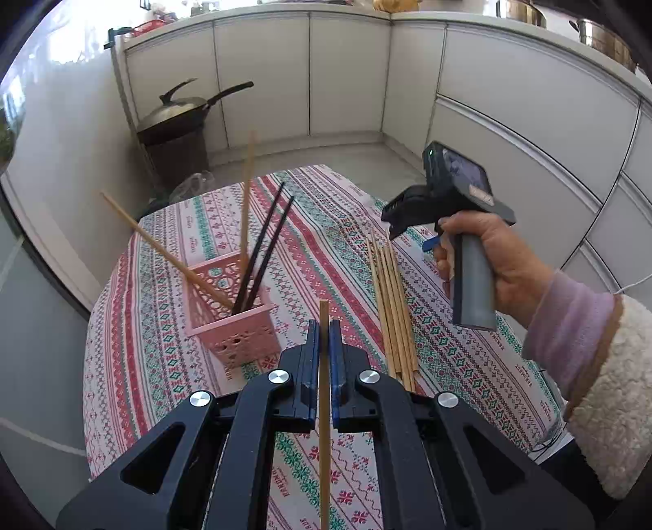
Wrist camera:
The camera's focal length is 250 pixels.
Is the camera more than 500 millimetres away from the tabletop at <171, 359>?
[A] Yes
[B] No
B

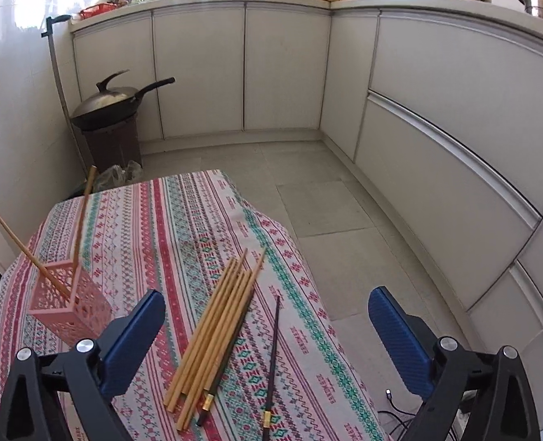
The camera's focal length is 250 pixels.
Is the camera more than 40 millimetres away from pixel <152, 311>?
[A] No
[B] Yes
B

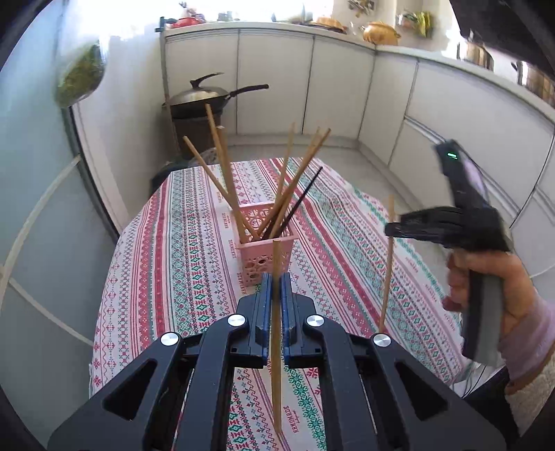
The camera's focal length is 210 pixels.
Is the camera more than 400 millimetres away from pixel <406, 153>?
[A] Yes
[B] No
A

